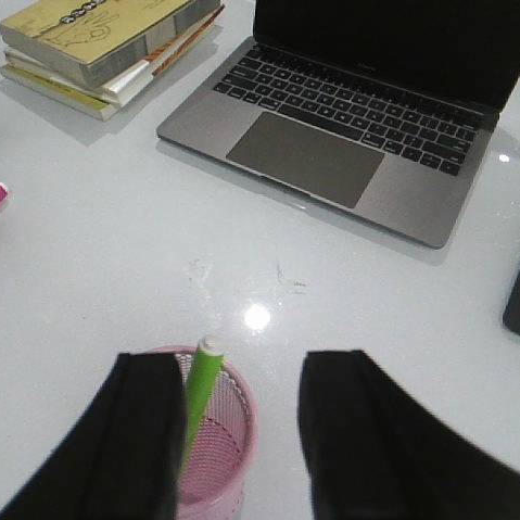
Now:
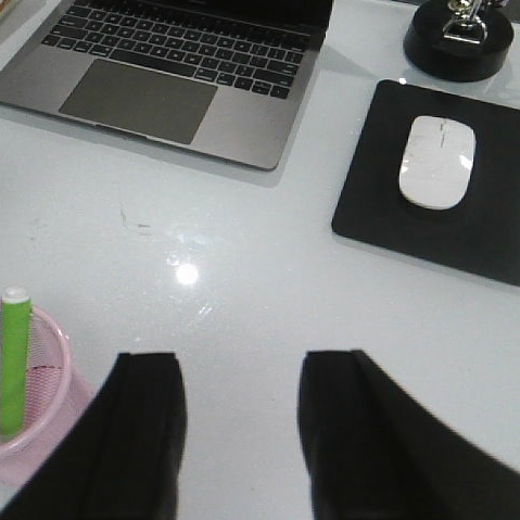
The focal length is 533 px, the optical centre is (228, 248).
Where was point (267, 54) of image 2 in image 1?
[437, 128]
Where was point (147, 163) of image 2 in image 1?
[306, 220]
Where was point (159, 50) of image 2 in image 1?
[326, 110]
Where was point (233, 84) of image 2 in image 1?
[401, 153]
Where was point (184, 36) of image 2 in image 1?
[351, 99]
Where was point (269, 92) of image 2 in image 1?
[439, 167]
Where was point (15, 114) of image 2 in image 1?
[182, 154]
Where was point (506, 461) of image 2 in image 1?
out of view
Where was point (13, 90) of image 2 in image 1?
[184, 131]
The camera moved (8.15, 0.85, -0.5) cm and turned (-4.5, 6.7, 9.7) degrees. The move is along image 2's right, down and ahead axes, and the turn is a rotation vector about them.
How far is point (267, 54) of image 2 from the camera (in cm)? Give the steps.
Same point in image 1: (437, 128)
Lens distortion: small
Corrected for the turn = (437, 128) rotated by (4.5, -6.7, -9.7) degrees = (346, 60)
Shift in x = 346 - 267 = 79 px
Pixels from centre = 346 - 228 = 118 px
Depth = (focal length * move right - pixels from centre * move ahead) / shift = (533 * 8.15 - 118 * (-0.5)) / 79 = (4343.95 - (-59)) / 79 = 4402.95 / 79 = 55.7 cm
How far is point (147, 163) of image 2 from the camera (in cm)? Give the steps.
Same point in image 1: (306, 220)
Lens distortion: small
Corrected for the turn = (306, 220) rotated by (4.5, -6.7, -9.7) degrees = (234, 171)
Shift in x = 234 - 147 = 87 px
Pixels from centre = 234 - 228 = 6 px
Depth = (focal length * move right - pixels from centre * move ahead) / shift = (533 * 8.15 - 6 * (-0.5)) / 87 = (4343.95 - (-3)) / 87 = 4346.95 / 87 = 50.0 cm
